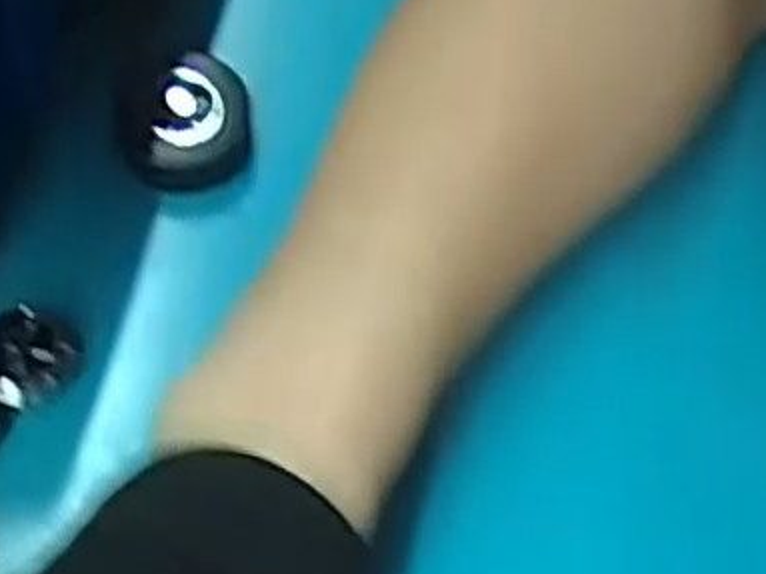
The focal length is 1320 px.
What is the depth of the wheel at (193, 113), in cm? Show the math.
Edge pixels: (188, 51), (188, 191)
Physical size ~ 3.8 cm
Size in the image = 191 - 51 = 140 px
Distance from the camera = focal length * physical size / size in the image = 1320 * 3.8 / 140 = 35.8 cm
